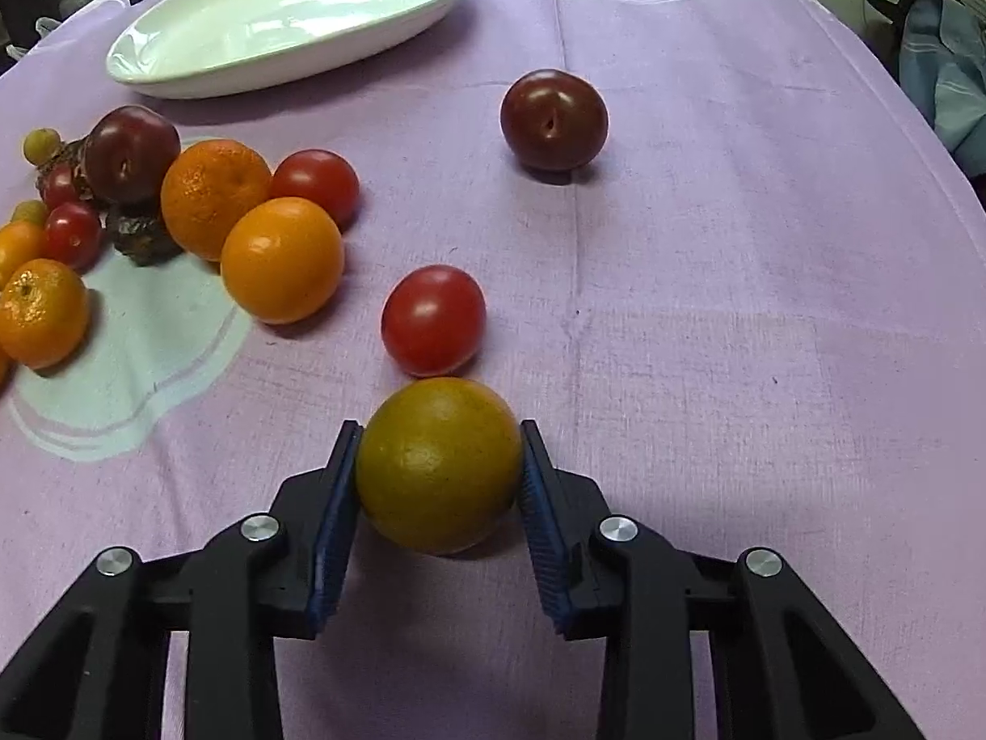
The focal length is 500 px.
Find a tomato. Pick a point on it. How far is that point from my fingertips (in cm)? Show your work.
Where the fingertips would meet: pixel (445, 446), depth: about 12.9 cm
Tomato: pixel (436, 310), depth: about 12.7 cm
Ahead = object depth - fingertip depth = 12.7 - 12.9 = -0.2 cm
Right of the fingertips: about -0.2 cm
Down from the fingertips: about -3.6 cm
Total distance = sqrt(ahead^2 + right^2 + down^2) = sqrt((-0.2)^2 + (-0.2)^2 + (-3.6)^2) = 3.6 cm
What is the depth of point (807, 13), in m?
0.287
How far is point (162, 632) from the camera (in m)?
0.061
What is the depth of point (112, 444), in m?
0.133
